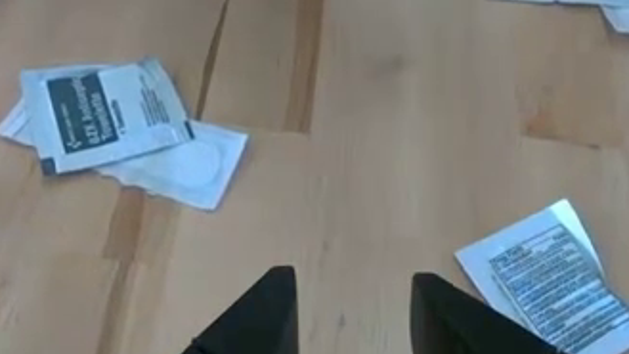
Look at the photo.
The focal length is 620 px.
**How much distance separates the camera from point (605, 81)?**
28.0 cm.

**What's the distance from my viewpoint to point (324, 341)?**
20.0 cm.

**What's the depth to point (108, 94)?**
24.2 cm.

**Camera-to-point (524, 167) range?**
24.8 cm.

**Distance of point (209, 77) from the lens?**
25.8 cm.

**Could you estimate how far point (241, 167) is from the camera?**
23.5 cm.

